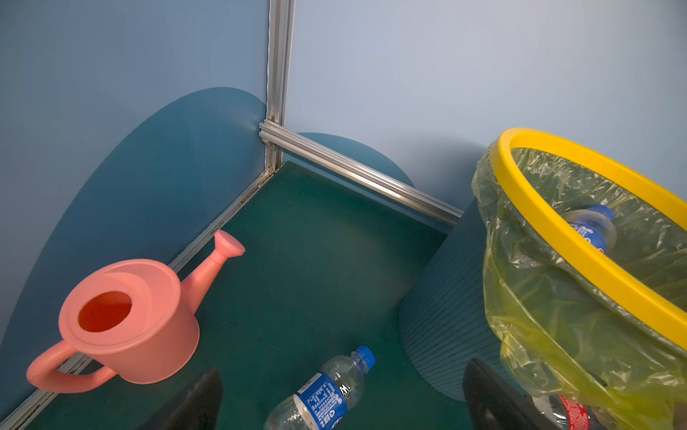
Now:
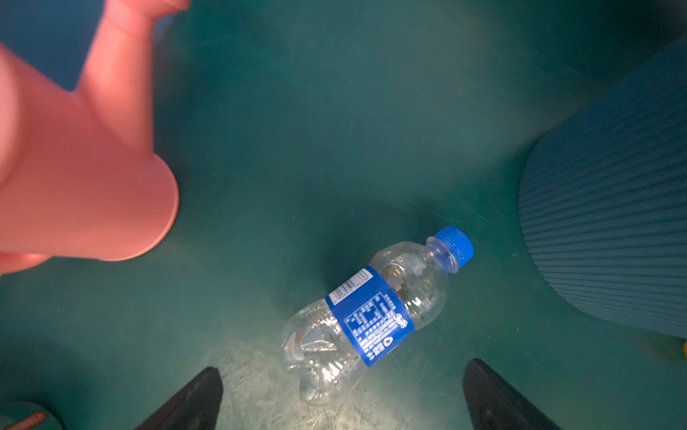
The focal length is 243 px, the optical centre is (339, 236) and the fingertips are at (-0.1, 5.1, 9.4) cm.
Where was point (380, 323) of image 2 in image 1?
[326, 400]
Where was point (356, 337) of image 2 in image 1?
[314, 410]
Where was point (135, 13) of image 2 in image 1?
[222, 255]
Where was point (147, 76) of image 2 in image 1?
[214, 277]
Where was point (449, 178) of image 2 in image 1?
[361, 318]
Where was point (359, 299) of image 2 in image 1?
[314, 387]
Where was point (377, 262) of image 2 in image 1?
[324, 367]
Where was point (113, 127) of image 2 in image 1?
[191, 301]
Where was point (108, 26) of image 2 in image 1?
[209, 260]
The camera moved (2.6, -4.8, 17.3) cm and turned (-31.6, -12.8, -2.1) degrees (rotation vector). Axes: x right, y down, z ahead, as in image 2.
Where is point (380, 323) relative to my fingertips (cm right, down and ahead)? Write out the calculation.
Same point in image 1: (326, 400)
Lens distortion: small, but non-square pixels can throw off triangulation
Depth ≈ 15.7 cm
Right of the camera ≈ 2.6 cm
Down from the camera ≈ 5.2 cm
From the fingertips = (right, down, depth) − fingertips = (2.6, 5.2, 15.7) − (-0.1, 5.1, 9.4) = (2.7, 0.1, 6.3) cm
Between the fingers? no
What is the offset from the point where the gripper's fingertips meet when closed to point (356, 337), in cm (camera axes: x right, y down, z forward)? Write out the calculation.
Same point in image 1: (314, 410)
Lens distortion: small, but non-square pixels can throw off triangulation
Depth ≈ 15.4 cm
Right of the camera ≈ 1.1 cm
Down from the camera ≈ 5.9 cm
From the fingertips = (right, down, depth) − fingertips = (1.1, 5.9, 15.4) − (-0.1, 5.1, 9.4) = (1.2, 0.8, 6.0) cm
Between the fingers? no
